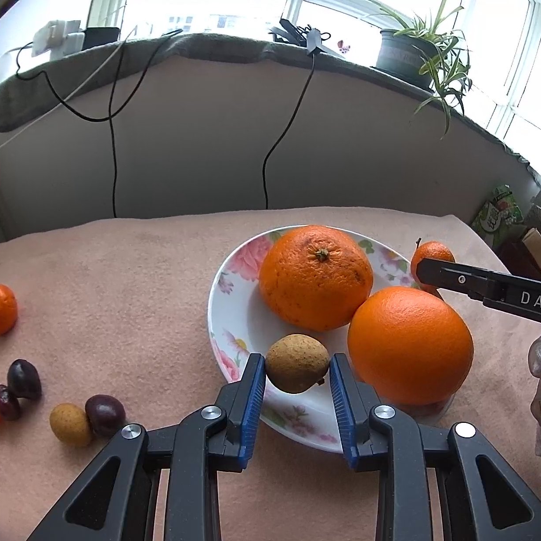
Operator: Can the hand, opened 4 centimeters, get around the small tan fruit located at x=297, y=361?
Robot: Yes.
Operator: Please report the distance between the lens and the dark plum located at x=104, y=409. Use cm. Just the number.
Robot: 10.6
